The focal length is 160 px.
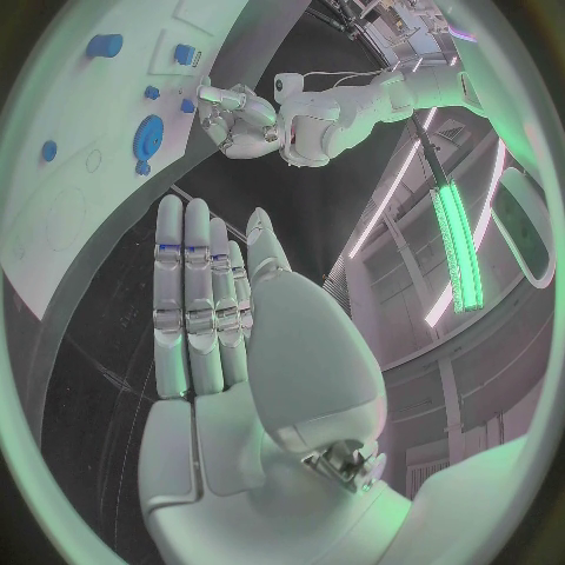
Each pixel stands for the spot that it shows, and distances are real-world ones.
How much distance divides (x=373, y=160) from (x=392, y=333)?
2.22m

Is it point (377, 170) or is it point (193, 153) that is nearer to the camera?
point (193, 153)

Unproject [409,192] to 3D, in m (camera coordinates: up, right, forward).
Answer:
(1.458, 2.684, 2.372)

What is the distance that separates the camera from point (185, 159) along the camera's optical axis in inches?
13.33

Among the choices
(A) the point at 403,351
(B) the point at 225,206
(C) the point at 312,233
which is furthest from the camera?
(A) the point at 403,351

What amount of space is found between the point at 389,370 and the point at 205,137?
2289 mm

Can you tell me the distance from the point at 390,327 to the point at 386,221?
1.49m

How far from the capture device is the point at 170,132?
21.0 centimetres

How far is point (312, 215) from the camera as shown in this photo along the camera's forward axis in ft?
3.90

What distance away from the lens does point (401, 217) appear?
2517 mm

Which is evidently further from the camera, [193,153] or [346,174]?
[346,174]

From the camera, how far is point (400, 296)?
7.598 ft

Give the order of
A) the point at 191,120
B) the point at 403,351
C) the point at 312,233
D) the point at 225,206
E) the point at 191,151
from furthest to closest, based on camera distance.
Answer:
the point at 403,351 > the point at 312,233 > the point at 225,206 > the point at 191,151 > the point at 191,120

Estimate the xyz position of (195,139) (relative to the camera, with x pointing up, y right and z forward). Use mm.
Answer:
(305, -216, 327)

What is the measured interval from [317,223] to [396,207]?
261.7 cm

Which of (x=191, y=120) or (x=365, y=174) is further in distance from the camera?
(x=365, y=174)

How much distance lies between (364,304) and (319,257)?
1.30 meters

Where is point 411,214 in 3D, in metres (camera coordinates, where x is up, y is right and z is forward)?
(1.030, 2.572, 2.295)

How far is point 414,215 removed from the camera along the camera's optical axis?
2.26 m

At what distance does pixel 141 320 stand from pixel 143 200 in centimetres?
54.0

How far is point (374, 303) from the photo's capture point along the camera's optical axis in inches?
99.84

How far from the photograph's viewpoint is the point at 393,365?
1.47 m

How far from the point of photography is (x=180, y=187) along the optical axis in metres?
0.88
